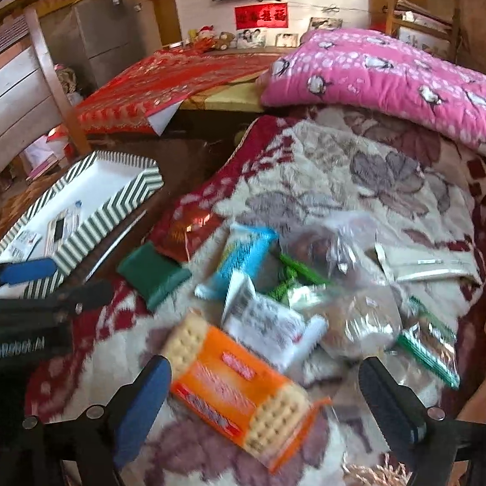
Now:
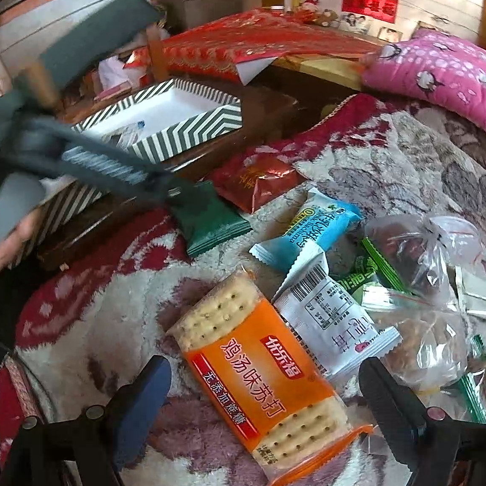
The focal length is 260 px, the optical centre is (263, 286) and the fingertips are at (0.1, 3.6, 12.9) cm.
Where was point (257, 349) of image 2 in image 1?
[219, 365]
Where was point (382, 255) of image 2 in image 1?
[299, 262]
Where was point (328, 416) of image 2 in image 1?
[288, 399]
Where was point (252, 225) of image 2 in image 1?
[191, 271]
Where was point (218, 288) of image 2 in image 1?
[178, 329]
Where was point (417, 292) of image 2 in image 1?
[338, 281]
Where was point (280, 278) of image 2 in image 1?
[222, 307]
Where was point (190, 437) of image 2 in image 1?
[194, 452]
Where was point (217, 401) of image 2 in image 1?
[203, 415]
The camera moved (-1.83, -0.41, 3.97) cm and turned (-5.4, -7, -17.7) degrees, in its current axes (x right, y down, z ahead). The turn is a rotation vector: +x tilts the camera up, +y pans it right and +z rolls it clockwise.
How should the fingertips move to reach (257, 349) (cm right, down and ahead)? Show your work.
Match in image 1: (219, 365)
Lens distortion: too large to triangulate
Estimated depth ≈ 13.0 cm
Right of the camera = (x - centre x) · depth / focal length = (257 - 263) · 13.0 / 260 = -0.3 cm
Down from the camera = (y - centre y) · depth / focal length = (349 - 286) · 13.0 / 260 = 3.1 cm
From the fingertips = (right, down, depth) - fingertips = (-0.3, 3.1, 13.0) - (0.1, 3.6, 12.9) = (-0.4, -0.5, 0.1) cm
Between the fingers? yes
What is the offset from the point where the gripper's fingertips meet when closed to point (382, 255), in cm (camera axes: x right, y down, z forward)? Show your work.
Match in image 1: (299, 262)
Lens distortion: too large to triangulate
Estimated depth ≈ 15.6 cm
Right of the camera ≈ 7.7 cm
Down from the camera ≈ -2.0 cm
From the fingertips = (right, down, depth) - fingertips = (7.7, -2.0, 15.6) - (0.1, 3.6, 12.9) = (7.6, -5.6, 2.7) cm
Between the fingers? no
